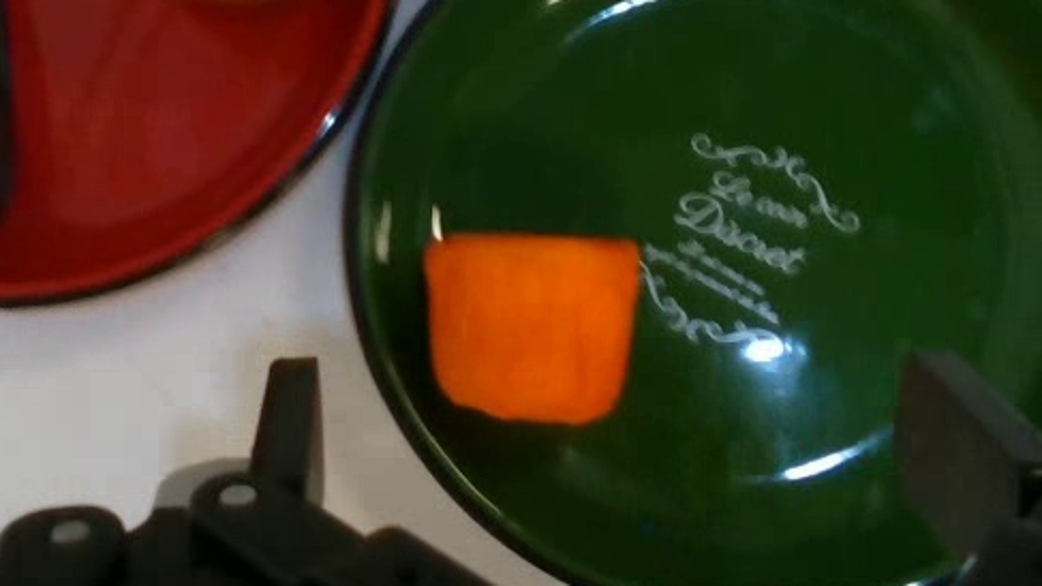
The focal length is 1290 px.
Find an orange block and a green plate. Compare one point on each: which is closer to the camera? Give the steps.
Orange block: at (533, 328), depth ~ 34.6 cm
Green plate: at (878, 82), depth ~ 40.1 cm
Comparison: 34.6 < 40.1
Closer: orange block
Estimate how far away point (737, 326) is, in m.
0.394
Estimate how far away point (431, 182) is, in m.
0.410
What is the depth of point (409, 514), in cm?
40.1
